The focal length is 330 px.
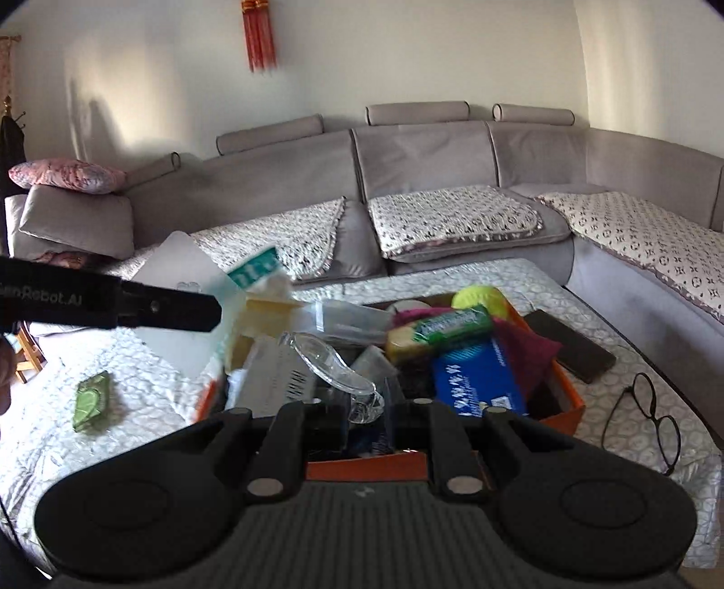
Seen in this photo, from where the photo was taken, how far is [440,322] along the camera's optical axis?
199 mm

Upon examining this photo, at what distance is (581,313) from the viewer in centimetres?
36.9

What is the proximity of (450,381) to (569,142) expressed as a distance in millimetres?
1656

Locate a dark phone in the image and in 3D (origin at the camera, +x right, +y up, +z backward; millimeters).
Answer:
[569, 344], at (222, -37, -323)

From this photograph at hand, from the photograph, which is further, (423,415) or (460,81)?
(460,81)

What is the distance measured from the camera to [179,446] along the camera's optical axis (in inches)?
2.67

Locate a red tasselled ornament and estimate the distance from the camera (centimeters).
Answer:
[259, 34], 99.7 centimeters

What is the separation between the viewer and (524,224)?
0.844 metres

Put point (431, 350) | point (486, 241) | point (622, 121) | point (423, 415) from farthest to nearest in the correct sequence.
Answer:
point (622, 121) → point (486, 241) → point (431, 350) → point (423, 415)

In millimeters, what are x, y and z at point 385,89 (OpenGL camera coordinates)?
(74, 930, -1201)

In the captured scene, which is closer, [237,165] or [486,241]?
[486,241]

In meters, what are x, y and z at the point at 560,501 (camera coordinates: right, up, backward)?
(0.035, -0.034, -0.047)

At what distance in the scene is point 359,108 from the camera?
123.0 centimetres

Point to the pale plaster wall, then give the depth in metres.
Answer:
(407, 54), 1.125 metres

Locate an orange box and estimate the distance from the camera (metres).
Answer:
(563, 399), 0.181 metres

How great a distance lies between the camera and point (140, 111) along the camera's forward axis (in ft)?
3.512

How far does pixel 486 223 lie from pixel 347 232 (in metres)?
0.379

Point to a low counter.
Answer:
[452, 276]

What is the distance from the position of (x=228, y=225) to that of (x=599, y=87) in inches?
73.89

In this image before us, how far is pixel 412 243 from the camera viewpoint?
830mm

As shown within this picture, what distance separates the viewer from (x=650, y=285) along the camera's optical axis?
0.592m

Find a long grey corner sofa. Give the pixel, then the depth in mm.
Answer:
[421,172], 1312 mm

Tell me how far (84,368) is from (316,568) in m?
0.590
